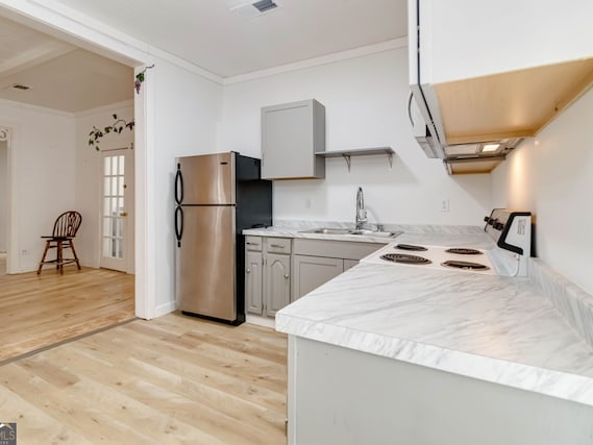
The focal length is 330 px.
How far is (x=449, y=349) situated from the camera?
631mm

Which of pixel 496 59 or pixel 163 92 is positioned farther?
pixel 163 92

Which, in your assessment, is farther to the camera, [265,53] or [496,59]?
[265,53]

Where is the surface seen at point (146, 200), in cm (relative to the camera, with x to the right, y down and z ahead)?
(-144, -21, 312)

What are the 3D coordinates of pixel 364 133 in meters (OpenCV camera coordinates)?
(0.65, -0.86, 3.26)

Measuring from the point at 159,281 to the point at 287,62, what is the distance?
2.61m

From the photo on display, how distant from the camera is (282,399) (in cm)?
186

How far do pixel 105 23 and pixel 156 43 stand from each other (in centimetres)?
46

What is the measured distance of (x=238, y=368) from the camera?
2230 mm

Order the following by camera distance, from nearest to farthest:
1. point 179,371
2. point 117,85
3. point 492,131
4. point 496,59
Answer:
1. point 496,59
2. point 492,131
3. point 179,371
4. point 117,85

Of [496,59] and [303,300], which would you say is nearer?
[496,59]

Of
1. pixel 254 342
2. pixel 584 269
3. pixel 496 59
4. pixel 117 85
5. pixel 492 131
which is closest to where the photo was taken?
pixel 496 59

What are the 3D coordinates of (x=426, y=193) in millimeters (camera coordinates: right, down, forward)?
(1162, -262, 3032)

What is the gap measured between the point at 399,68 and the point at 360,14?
2.19 feet

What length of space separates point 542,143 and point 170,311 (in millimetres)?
3266

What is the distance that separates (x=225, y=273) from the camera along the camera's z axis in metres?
3.07

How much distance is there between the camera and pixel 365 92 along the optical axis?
10.6 feet

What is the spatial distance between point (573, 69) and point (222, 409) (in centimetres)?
195

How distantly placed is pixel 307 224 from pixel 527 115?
8.29 feet

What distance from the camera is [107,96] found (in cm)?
469

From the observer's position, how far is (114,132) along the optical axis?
523cm

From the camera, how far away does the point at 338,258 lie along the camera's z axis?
278 cm

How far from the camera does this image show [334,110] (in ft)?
11.1
